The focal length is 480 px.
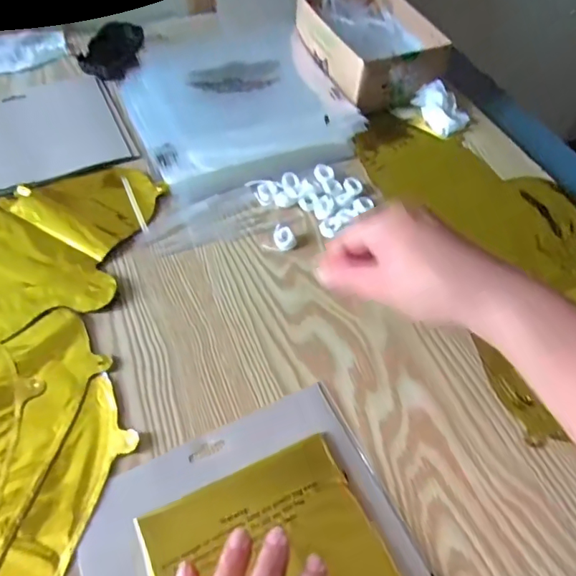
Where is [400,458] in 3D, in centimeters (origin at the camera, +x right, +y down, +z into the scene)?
(8.2, 12.5, 35.2)

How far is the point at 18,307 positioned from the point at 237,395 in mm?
206

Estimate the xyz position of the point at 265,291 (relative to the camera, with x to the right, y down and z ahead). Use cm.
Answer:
(-2.0, 0.4, 43.6)

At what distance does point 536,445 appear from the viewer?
0.36 meters

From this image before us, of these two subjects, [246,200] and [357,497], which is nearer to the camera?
[357,497]

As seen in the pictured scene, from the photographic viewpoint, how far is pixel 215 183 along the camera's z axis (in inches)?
19.84

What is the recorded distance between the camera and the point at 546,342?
269 mm

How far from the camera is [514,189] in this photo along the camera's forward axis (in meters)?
0.53

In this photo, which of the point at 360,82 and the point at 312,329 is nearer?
the point at 312,329

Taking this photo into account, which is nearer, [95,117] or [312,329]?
[312,329]

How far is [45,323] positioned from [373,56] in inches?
19.52

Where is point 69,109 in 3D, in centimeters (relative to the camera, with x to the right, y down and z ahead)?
(-26.9, -21.9, 59.1)

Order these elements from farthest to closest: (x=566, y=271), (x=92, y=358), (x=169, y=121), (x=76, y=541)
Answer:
(x=169, y=121) → (x=566, y=271) → (x=92, y=358) → (x=76, y=541)

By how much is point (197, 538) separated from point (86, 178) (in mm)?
377

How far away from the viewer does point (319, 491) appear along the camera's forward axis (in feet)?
1.07

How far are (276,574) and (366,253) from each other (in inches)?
7.96

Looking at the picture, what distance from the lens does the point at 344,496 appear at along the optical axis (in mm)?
325

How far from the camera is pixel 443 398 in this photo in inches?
15.01

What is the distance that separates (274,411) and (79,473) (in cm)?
14.4

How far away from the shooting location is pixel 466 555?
31.5 centimetres

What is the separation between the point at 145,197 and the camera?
493 millimetres

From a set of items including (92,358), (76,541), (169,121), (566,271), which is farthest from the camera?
(169,121)

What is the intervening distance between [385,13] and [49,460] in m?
0.66
